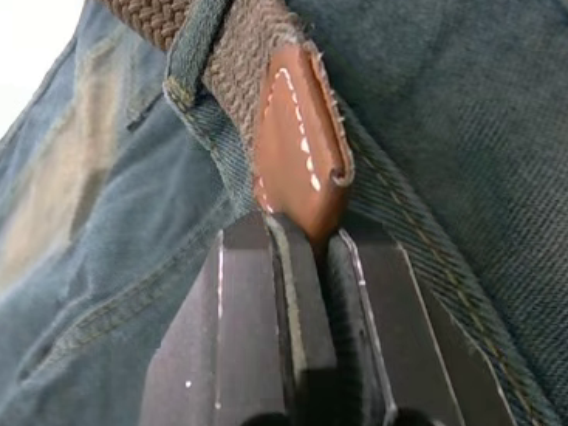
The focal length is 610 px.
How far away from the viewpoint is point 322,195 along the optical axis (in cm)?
8.5

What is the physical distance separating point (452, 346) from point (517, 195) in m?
0.04

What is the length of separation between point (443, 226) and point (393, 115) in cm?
2.6

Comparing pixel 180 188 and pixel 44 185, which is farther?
pixel 44 185

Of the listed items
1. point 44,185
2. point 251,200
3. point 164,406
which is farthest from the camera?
point 44,185

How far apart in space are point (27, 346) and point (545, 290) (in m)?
0.24

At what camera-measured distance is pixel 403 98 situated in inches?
4.77

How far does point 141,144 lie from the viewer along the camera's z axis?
0.812 ft

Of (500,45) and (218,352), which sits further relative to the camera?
(500,45)

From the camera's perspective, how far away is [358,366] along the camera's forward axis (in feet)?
0.21

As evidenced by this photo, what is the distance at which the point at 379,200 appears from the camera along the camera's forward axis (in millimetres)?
112

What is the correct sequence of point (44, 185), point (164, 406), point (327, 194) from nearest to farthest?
point (164, 406) < point (327, 194) < point (44, 185)

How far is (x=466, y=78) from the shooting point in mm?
112

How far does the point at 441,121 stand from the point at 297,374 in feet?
0.22

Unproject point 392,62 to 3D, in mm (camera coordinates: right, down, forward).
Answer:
(22, -30, 124)

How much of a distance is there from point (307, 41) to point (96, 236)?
165mm

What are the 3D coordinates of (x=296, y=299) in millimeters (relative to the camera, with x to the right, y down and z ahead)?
(1, 10, 70)

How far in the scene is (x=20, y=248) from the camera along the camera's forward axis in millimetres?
330

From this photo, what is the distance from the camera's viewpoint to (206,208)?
0.19 m

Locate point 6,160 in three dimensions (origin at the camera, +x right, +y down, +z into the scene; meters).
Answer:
(-0.199, -0.038, 0.429)

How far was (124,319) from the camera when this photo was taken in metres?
0.21

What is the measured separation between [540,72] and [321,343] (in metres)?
0.06
